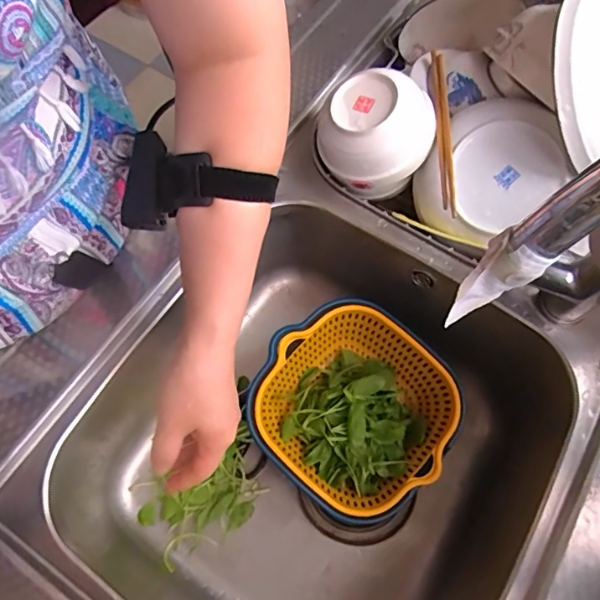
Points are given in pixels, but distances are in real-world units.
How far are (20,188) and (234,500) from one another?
417 mm

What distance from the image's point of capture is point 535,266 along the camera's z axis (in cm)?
23.7

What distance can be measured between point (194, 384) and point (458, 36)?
59.4 cm

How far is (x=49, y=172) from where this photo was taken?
1.110 feet

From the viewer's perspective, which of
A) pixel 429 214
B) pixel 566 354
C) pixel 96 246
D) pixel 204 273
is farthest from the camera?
pixel 429 214

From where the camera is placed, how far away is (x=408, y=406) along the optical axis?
63.8 cm

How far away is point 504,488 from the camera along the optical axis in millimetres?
590

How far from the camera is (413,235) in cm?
53.1

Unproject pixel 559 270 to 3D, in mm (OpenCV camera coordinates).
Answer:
(234, -27, 450)

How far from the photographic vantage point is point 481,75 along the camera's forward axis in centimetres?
56.5

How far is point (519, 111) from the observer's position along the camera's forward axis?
534 millimetres

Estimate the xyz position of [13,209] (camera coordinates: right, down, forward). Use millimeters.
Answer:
(-189, -60, 329)

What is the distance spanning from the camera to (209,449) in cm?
38.4

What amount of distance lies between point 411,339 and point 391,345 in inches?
1.57

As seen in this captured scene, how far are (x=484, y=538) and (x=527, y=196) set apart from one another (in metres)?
0.39

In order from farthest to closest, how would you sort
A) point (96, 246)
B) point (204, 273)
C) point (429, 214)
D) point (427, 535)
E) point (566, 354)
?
1. point (427, 535)
2. point (429, 214)
3. point (566, 354)
4. point (96, 246)
5. point (204, 273)

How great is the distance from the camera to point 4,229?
32.7cm

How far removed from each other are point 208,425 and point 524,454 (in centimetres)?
40.8

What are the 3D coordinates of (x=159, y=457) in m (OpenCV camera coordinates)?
(-0.107, 0.121, 0.381)

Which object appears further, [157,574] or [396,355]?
[396,355]

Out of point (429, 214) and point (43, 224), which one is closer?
point (43, 224)

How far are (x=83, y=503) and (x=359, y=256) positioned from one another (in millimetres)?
418

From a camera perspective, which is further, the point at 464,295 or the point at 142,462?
the point at 142,462
